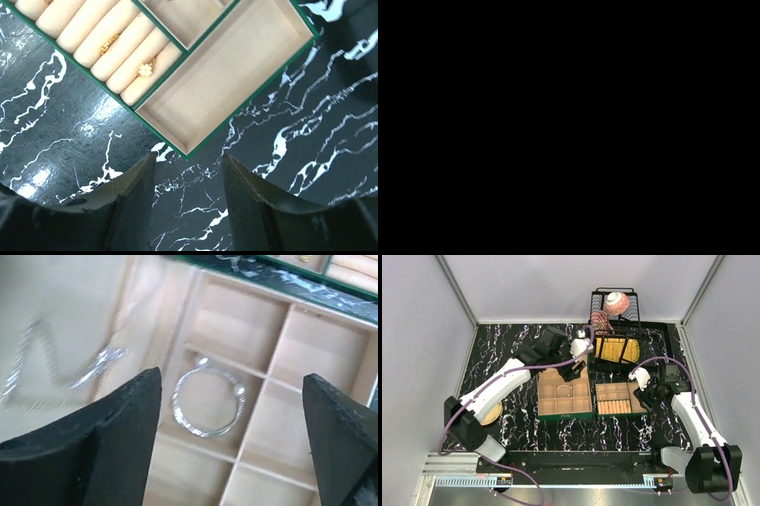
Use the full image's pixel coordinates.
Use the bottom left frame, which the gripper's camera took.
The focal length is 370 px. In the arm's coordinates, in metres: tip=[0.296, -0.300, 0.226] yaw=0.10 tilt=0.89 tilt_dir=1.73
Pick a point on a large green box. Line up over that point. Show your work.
Large green box: pixel (312, 355)
Where the gripper would land: (249, 356)
Offset right in the image ≈ 0.059 m
Offset up in the image ≈ 0.001 m
Image right, in the arm's axes = (cos(yaw), sin(yaw)) = (cos(0.10), sin(0.10)) = (0.995, 0.100)
Image up, in the arm's axes = (-sin(yaw), cos(yaw)) = (-0.100, 0.995)
Move = offset right × image right + offset up × image up = 0.059 × (0.995, 0.100) + 0.001 × (-0.100, 0.995) = (0.059, 0.007) m
New position = tip + move = (0.296, -0.300) + (0.059, 0.007) = (0.355, -0.293) m
Length of the move = √(0.059² + 0.007²) = 0.059 m
Lined up before the move (within 0.02 m)? 0.059 ≥ 0.02, so no
